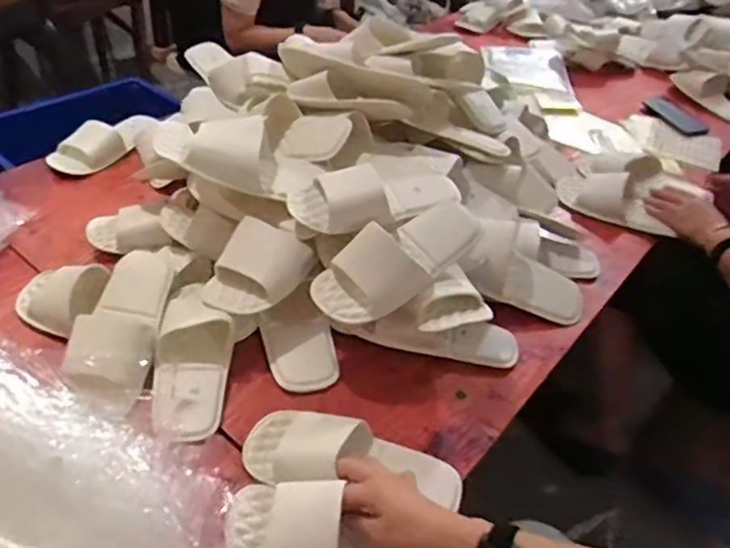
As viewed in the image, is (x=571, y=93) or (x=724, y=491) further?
(x=571, y=93)

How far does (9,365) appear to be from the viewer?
2.203 ft

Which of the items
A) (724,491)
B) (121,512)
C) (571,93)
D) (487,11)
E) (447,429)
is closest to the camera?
(121,512)

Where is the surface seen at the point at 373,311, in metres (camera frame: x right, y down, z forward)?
(0.010, 0.043, 0.724)

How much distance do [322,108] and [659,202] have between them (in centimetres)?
60.1

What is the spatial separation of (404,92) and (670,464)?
0.856 m

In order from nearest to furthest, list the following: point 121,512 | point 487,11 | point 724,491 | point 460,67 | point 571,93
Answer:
point 121,512 → point 460,67 → point 724,491 → point 571,93 → point 487,11

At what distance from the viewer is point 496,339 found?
83.7 cm

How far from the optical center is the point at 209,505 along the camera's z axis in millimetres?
617

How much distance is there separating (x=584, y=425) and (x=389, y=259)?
0.735 metres

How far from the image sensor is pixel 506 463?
120.7 cm

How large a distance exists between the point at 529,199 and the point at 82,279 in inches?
28.40

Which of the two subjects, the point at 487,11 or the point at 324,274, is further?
the point at 487,11

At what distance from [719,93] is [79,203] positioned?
1389mm

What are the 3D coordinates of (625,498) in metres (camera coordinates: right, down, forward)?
(0.500, 0.430, 1.201)

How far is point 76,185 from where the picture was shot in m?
1.011

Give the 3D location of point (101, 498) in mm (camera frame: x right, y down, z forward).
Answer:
(-238, 203, 561)

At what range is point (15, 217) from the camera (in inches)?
33.18

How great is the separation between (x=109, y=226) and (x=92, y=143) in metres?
0.240

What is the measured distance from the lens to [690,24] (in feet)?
5.133

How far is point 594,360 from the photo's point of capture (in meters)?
1.181

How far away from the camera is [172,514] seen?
56.8 centimetres

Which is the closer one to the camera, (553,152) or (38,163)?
(38,163)
